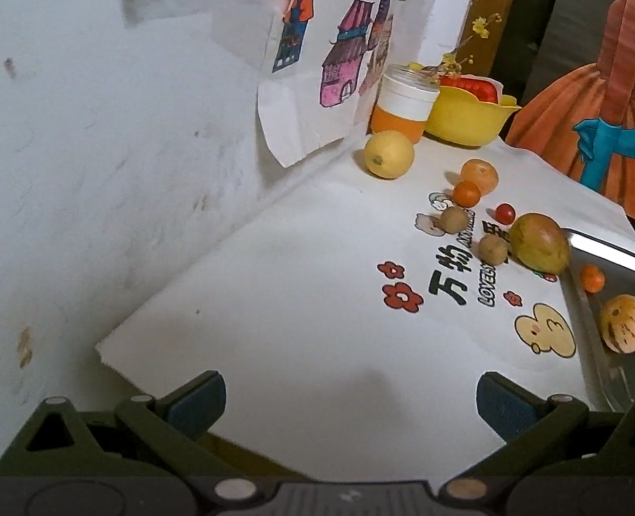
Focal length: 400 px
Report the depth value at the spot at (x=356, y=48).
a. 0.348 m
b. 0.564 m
a.
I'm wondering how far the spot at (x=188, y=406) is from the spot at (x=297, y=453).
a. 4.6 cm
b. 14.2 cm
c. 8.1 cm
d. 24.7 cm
c.
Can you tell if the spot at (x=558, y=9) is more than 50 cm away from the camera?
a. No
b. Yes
b.
